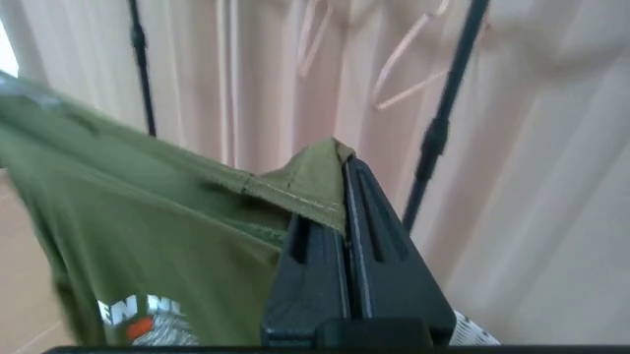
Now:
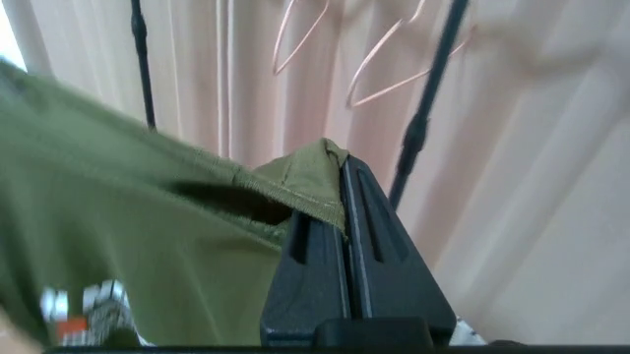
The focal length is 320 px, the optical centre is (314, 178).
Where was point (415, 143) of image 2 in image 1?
[436, 146]
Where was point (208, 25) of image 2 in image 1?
[210, 32]
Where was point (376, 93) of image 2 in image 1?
[386, 97]
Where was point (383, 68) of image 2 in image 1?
[393, 71]
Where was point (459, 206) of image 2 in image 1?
[474, 212]
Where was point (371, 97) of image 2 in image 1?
[381, 102]
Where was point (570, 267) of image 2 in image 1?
[592, 272]
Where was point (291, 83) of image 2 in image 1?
[298, 89]
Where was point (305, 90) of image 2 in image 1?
[312, 96]
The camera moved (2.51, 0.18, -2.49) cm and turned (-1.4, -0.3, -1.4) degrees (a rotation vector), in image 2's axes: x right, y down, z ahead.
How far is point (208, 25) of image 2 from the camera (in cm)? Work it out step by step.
Same point in image 1: (210, 32)
Lens distortion: small
Corrected for the turn = (210, 32) rotated by (1.4, 0.3, 1.4) degrees = (214, 20)
Shift in x = 214 - 208 = 6 px, too small to triangulate
Estimated depth ≈ 77.0 cm
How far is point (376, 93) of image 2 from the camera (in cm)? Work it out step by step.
Same point in image 1: (386, 97)
Lens distortion: small
Corrected for the turn = (386, 97) rotated by (1.4, 0.3, 1.4) degrees = (390, 90)
Shift in x = 390 - 376 = 14 px
Pixels from centre = 390 - 314 = 76 px
Depth = (focal length · move right - pixels from centre · move ahead) / shift = (320 · 2.51 - 76 · (-2.49)) / 14 = (803.2 - (-189.24)) / 14 = 992.44 / 14 = 70.9 cm
